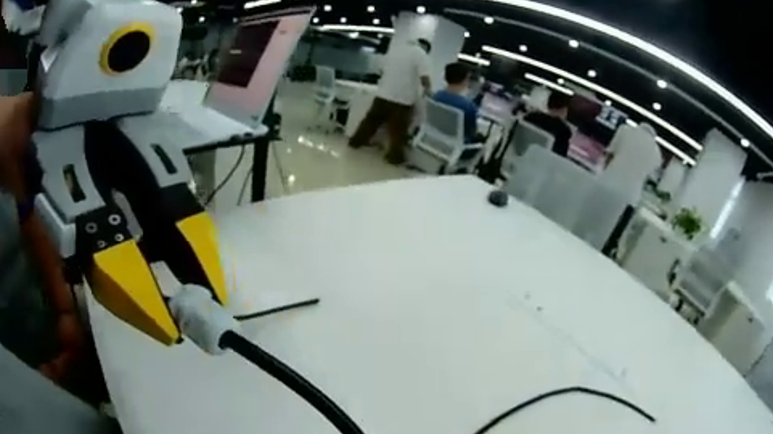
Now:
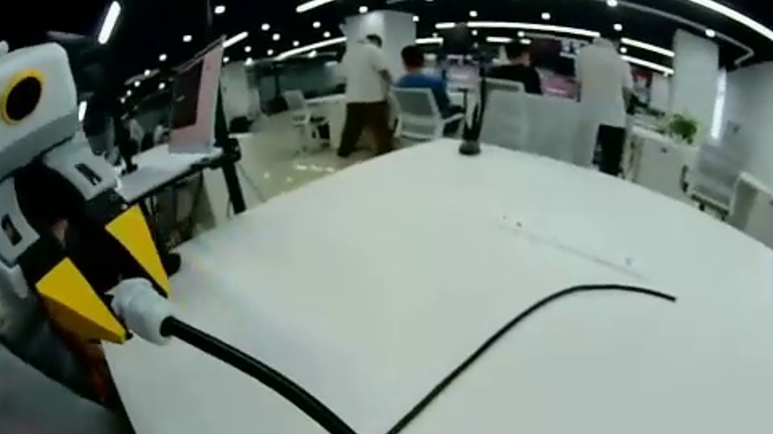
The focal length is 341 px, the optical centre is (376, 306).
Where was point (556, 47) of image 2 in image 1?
[596, 110]
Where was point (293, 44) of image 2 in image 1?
[340, 19]
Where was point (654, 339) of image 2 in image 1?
out of view
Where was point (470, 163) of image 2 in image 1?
[496, 216]
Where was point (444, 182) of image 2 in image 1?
[468, 230]
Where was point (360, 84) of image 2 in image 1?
[395, 82]
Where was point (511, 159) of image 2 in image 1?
[536, 225]
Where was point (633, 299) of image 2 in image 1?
[621, 413]
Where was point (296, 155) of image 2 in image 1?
[308, 130]
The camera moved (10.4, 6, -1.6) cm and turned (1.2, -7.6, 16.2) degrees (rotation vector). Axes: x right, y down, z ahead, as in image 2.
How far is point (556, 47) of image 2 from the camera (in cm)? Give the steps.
Match in image 1: (596, 110)
Lens distortion: too large to triangulate
Depth by eye ≈ 214.0 cm
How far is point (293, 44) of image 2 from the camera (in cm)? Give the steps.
Match in image 1: (340, 19)
Lens distortion: too large to triangulate
Depth by eye ≈ 455.5 cm
